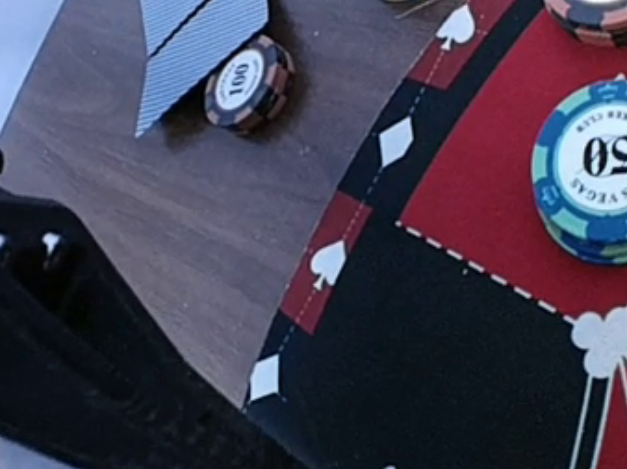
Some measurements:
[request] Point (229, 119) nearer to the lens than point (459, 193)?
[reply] no
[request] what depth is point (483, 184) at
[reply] 0.166 metres
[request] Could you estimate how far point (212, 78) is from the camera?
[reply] 0.249 metres
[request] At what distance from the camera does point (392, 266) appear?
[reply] 0.178 metres
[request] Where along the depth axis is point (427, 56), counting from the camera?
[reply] 0.190 metres
